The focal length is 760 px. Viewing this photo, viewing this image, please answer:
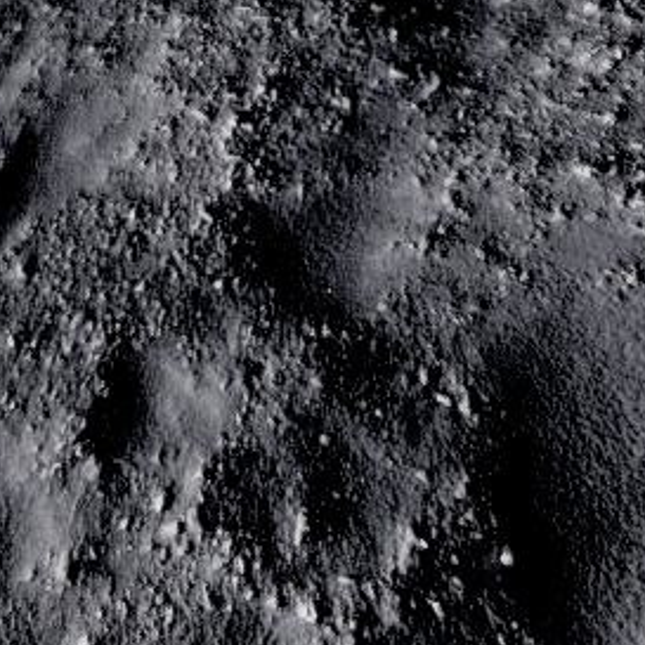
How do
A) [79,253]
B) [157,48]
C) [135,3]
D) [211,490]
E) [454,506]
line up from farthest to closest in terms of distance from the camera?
[135,3]
[157,48]
[79,253]
[211,490]
[454,506]

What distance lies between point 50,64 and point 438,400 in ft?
15.5

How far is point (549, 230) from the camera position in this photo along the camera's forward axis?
3661 mm

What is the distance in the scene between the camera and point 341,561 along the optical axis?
3.11 metres

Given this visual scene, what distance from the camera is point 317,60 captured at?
4.86 m

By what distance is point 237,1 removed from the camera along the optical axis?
5540mm

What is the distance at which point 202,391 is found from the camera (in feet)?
12.3

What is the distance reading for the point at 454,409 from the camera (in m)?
3.32

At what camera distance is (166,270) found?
431 cm

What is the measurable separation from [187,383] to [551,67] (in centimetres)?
255

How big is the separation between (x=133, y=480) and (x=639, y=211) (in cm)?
253

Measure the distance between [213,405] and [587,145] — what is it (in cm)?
216

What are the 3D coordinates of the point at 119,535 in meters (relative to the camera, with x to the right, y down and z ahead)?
(-0.94, 0.94, 3.46)

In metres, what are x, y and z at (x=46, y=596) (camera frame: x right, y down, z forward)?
(-1.25, 1.21, 3.39)

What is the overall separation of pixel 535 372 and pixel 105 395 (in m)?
2.05

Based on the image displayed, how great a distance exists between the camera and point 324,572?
310cm

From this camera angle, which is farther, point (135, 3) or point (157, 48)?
point (135, 3)

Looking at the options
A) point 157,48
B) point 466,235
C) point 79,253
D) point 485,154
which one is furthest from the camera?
point 157,48

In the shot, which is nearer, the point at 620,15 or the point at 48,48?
the point at 620,15

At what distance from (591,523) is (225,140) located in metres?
2.94

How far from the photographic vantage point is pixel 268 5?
536 centimetres

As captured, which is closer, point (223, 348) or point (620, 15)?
point (223, 348)

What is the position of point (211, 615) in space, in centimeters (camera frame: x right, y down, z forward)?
(-47, 113, 314)
